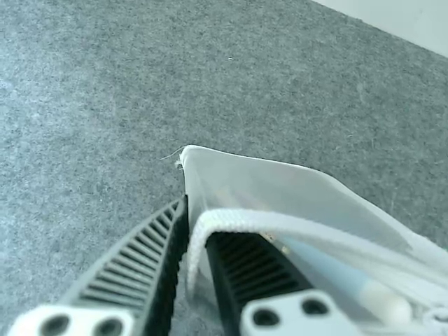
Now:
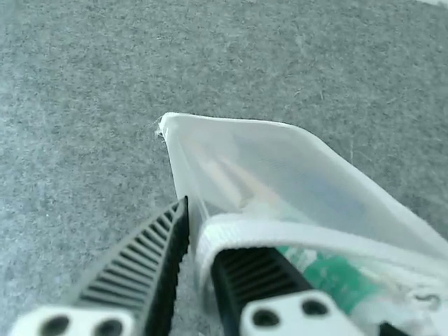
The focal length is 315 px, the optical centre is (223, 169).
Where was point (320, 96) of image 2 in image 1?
[371, 144]
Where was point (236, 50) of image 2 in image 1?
[300, 83]
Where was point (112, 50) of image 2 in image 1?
[187, 62]
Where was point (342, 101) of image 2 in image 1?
[391, 153]
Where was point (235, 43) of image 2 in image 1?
[299, 77]
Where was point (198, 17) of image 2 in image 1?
[269, 46]
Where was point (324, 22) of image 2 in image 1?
[386, 74]
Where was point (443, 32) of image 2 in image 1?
out of view
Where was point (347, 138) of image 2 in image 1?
[390, 189]
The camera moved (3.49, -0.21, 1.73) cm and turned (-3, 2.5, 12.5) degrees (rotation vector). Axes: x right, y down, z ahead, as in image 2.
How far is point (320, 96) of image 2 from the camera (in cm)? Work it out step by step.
Same point in image 1: (371, 144)
Lens distortion: small
With the camera's turn undone = (371, 144) rotated by (3, -2.5, -12.5) degrees = (345, 98)
Disparity in x = 345 - 320 = 25 px
Pixels from centre = 345 - 223 = 122 px
Depth = (focal length × move right - pixels from centre × move ahead) / disparity = (315 × 3.49 - 122 × 1.73) / 25 = (1099.35 - 211.06) / 25 = 888.29 / 25 = 35.5 cm
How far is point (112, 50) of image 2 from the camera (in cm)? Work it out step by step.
Same point in image 1: (187, 62)
Lens distortion: small
With the camera's turn undone = (187, 62) rotated by (3, -2.5, -12.5) degrees = (147, 55)
Disparity in x = 147 - 112 = 35 px
Pixels from centre = 147 - 223 = -76 px
Depth = (focal length × move right - pixels from centre × move ahead) / disparity = (315 × 3.49 - (-76) × 1.73) / 35 = (1099.35 - (-131.48)) / 35 = 1230.83 / 35 = 35.2 cm
